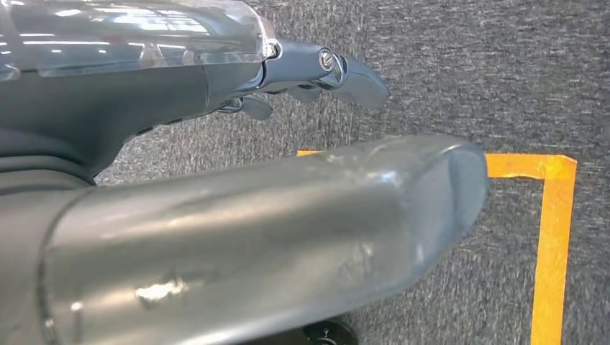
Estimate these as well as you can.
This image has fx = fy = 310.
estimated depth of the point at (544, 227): 40.9 centimetres
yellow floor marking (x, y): (554, 238)
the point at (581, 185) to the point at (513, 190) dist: 8.0 centimetres
